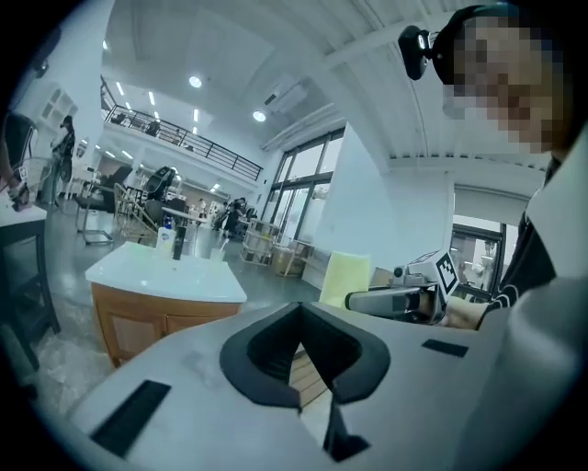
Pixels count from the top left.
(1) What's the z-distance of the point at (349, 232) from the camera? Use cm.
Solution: It's about 244.2 centimetres away.
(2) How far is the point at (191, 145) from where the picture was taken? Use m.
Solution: Looks like 3.936 metres.
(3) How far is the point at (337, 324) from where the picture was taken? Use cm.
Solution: Roughly 7.0 centimetres from the viewpoint.
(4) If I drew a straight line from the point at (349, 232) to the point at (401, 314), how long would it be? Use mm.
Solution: approx 2453 millimetres
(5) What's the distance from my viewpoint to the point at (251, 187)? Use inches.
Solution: Estimated at 218.8 inches.
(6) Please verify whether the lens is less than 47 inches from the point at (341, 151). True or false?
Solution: false
